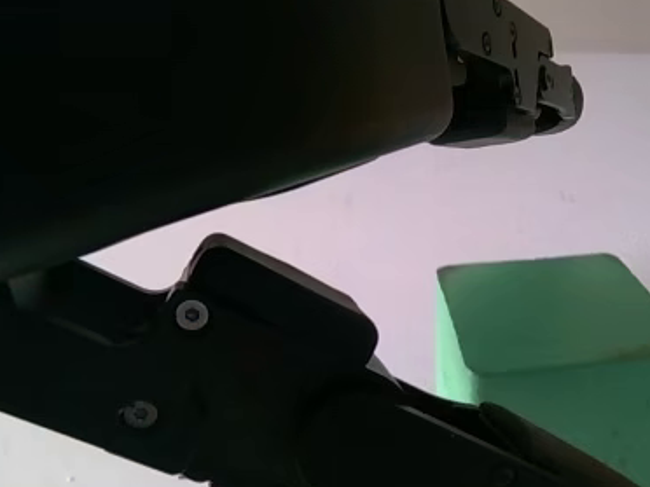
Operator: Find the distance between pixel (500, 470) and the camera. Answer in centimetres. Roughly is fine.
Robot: 9 cm from the camera.
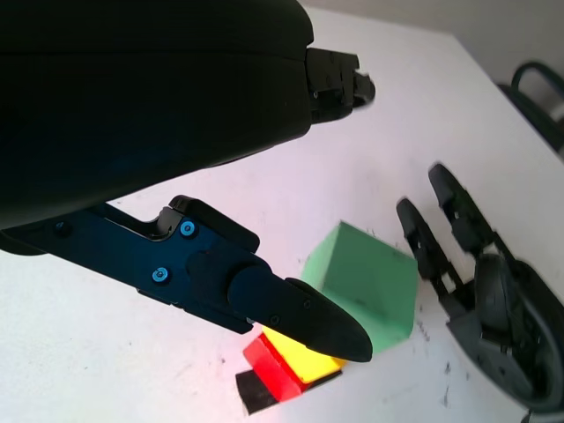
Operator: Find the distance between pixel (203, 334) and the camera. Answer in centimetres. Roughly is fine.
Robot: 26 cm from the camera.
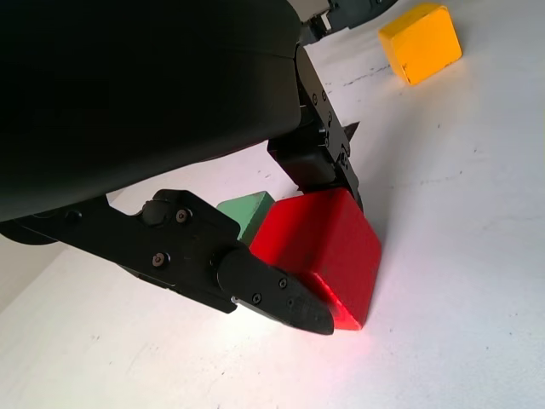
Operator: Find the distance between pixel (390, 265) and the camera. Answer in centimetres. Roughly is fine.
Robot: 18 cm from the camera.
